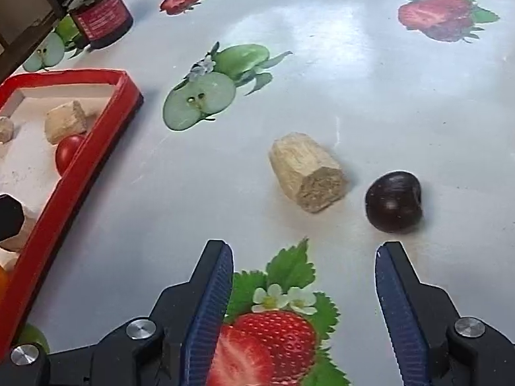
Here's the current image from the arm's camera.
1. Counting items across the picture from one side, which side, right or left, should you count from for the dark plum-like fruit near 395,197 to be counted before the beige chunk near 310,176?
right
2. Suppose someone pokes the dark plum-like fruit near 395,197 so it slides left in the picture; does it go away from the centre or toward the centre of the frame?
toward the centre
